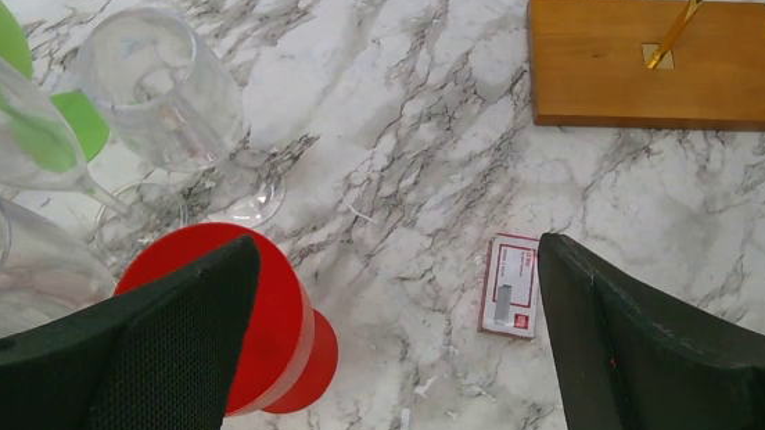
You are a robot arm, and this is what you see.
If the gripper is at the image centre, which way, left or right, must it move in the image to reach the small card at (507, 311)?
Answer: right
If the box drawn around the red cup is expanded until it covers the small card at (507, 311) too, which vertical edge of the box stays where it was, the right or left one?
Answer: left
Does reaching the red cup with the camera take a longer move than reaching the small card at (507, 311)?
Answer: no
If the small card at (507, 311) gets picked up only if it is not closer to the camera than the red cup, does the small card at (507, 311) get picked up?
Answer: yes
